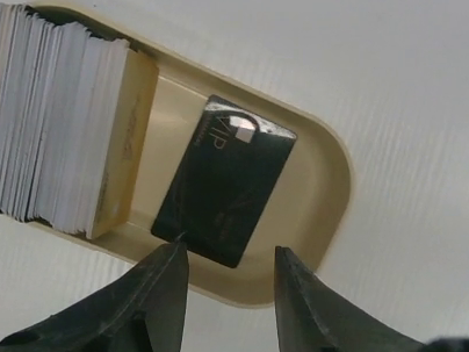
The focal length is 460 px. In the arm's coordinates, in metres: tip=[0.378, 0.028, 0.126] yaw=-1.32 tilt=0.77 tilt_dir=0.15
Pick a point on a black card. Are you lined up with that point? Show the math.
Black card: pixel (224, 184)
Going straight down, the gripper lands at: (220, 205)
Gap right in the picture ≈ 0.002 m
Gap up in the picture ≈ 0.013 m
Picture right, in the arm's axes = (cos(yaw), sin(yaw)) = (cos(-1.32), sin(-1.32)) = (0.248, -0.969)
Picture up, in the arm's axes = (-sin(yaw), cos(yaw)) = (0.969, 0.248)
Move = gap right · picture right + gap up · picture up = 0.002 · (0.248, -0.969) + 0.013 · (0.969, 0.248) = (0.013, 0.001) m
Goal = tip + move = (0.378, 0.028) + (0.013, 0.001) = (0.391, 0.029) m
Distance to move = √(0.013² + 0.001²) = 0.013 m
Lined up (within 0.02 m)? 0.013 < 0.02, so yes
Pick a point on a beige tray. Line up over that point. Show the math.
Beige tray: pixel (330, 193)
Going straight down, the gripper lands at: (220, 205)
Gap right in the picture ≈ 0.063 m
Gap up in the picture ≈ 0.008 m
Picture right, in the arm's axes = (cos(yaw), sin(yaw)) = (cos(-1.32), sin(-1.32)) = (0.248, -0.969)
Picture up, in the arm's axes = (-sin(yaw), cos(yaw)) = (0.969, 0.248)
Move = gap right · picture right + gap up · picture up = 0.063 · (0.248, -0.969) + 0.008 · (0.969, 0.248) = (0.023, -0.059) m
Goal = tip + move = (0.378, 0.028) + (0.023, -0.059) = (0.401, -0.031) m
Distance to move = √(0.023² + (-0.059)²) = 0.063 m
Lined up already (within 0.02 m)? 0.063 ≥ 0.02, so no
